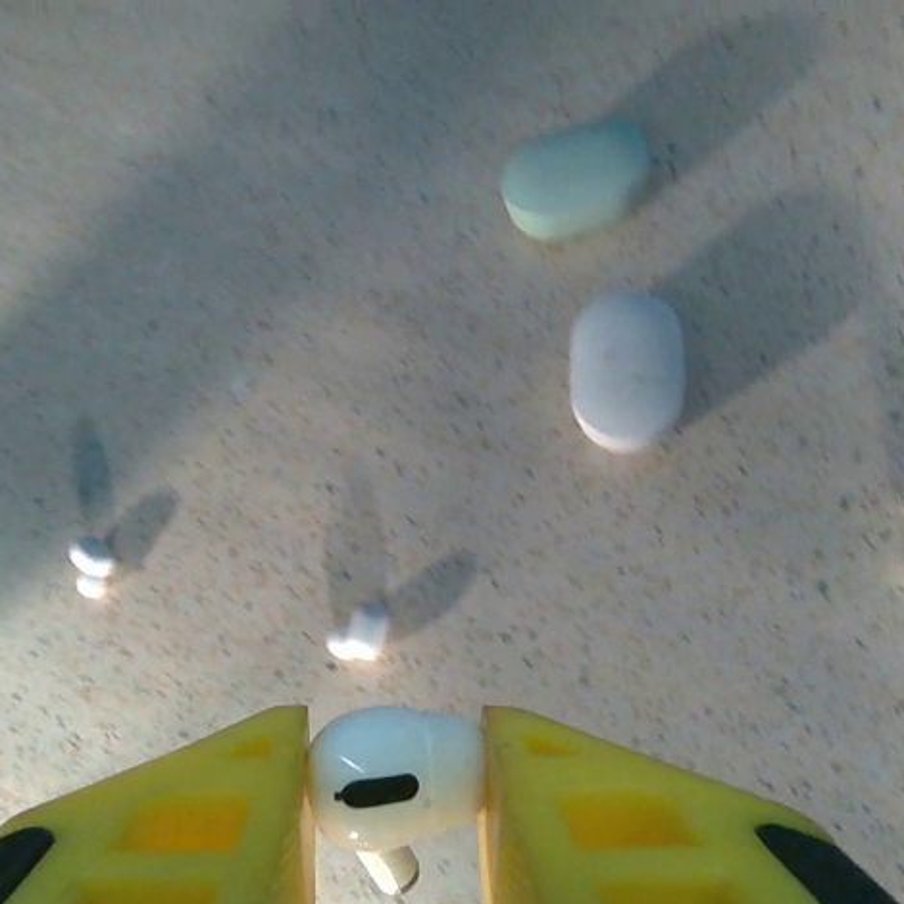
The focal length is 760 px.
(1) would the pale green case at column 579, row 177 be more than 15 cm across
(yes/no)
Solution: No
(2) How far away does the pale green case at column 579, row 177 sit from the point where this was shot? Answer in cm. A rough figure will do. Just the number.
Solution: 30
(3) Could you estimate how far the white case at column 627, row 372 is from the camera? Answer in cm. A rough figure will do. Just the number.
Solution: 27
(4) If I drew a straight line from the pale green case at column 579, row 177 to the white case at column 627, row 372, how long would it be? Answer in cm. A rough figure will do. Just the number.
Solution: 9
